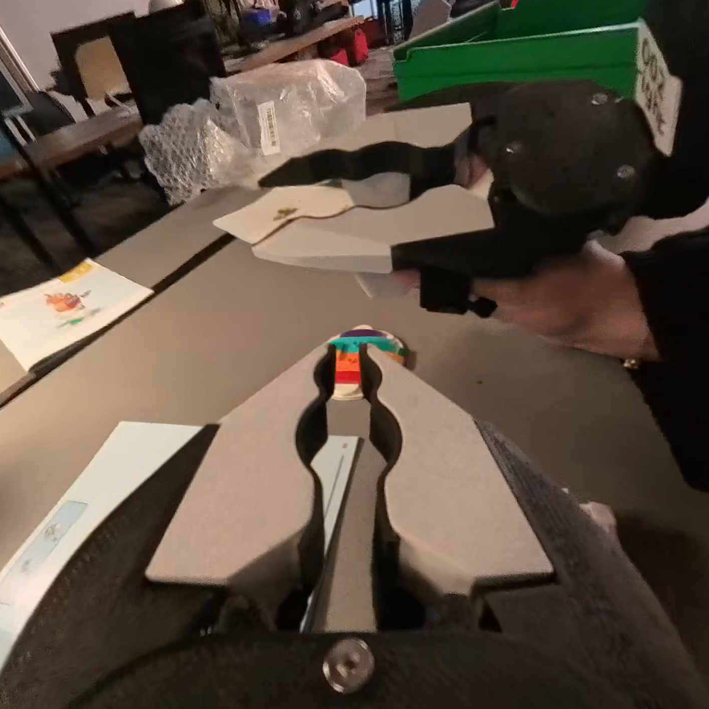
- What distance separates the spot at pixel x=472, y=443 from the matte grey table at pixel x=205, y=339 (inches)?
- Somewhere around 11 in.
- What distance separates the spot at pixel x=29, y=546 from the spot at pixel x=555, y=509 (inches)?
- Somewhere around 10 in.
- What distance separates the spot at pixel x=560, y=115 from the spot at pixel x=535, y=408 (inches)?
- Somewhere around 5 in.
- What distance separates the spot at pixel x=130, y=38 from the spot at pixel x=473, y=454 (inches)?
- Somewhere around 82 in.
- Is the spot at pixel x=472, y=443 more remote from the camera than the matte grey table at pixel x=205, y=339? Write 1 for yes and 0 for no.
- 0
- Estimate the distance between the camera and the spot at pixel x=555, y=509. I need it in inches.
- Looks like 3 in.
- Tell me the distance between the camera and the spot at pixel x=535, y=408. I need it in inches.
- Roughly 8 in.
